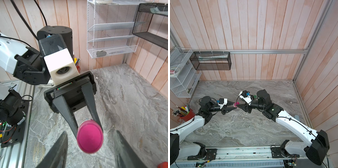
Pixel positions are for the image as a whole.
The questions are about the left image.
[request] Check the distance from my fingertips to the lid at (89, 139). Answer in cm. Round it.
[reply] About 2 centimetres.
